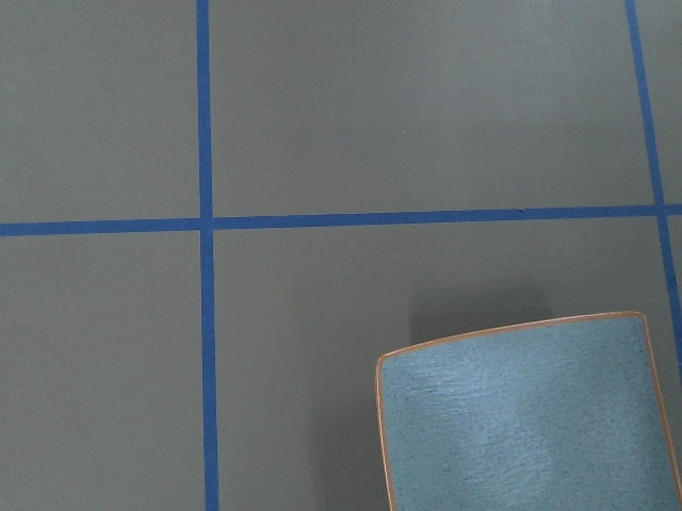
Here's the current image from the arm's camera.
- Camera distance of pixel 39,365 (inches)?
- Around 14.7 inches.
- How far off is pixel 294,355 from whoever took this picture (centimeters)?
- Around 39.6 centimeters.
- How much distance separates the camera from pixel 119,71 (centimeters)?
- Around 40.9 centimeters.
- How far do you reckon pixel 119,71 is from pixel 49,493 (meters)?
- Around 0.332 meters.
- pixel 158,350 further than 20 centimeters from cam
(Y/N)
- Y.
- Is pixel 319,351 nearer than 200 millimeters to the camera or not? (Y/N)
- N.
